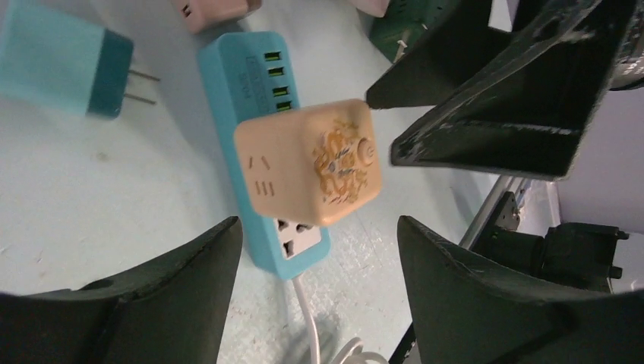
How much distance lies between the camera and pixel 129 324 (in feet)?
0.203

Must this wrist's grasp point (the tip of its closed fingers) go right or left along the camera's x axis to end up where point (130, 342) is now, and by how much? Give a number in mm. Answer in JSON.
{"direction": "left", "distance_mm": 35}

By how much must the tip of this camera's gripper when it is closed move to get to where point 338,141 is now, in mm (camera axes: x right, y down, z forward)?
(9, -38, 9)

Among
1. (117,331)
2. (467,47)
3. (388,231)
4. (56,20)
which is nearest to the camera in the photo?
(117,331)

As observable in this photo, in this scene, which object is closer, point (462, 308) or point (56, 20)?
point (462, 308)

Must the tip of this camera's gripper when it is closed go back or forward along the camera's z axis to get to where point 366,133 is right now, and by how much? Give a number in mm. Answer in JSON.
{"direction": "forward", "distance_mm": 25}

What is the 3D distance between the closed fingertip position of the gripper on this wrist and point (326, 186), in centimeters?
1.8

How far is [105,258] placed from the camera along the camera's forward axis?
0.177 meters

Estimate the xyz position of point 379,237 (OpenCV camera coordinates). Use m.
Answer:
(0.055, 0.055, 0.327)

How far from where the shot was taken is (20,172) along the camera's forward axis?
0.501 ft

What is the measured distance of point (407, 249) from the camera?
129 mm

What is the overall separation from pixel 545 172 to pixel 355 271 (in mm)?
194

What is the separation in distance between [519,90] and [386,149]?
18.6cm

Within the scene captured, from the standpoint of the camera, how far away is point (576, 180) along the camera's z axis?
661mm

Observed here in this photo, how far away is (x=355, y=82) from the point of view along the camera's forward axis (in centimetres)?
29.2

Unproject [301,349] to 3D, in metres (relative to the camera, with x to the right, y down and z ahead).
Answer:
(-0.019, 0.138, 0.270)

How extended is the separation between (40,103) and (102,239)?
0.242ft

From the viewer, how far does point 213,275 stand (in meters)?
0.108

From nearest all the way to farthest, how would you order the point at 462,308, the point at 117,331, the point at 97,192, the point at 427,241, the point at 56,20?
the point at 117,331
the point at 462,308
the point at 427,241
the point at 56,20
the point at 97,192

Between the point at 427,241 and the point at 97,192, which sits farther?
the point at 97,192

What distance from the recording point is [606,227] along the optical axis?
37.8 cm

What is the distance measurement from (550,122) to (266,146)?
5.20 inches

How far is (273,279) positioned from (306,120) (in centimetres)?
14.6

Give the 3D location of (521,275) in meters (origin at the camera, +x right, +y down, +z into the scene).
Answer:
(0.048, 0.023, 0.080)

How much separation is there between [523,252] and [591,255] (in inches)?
2.84

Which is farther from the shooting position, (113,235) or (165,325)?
(113,235)

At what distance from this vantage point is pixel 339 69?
27.9cm
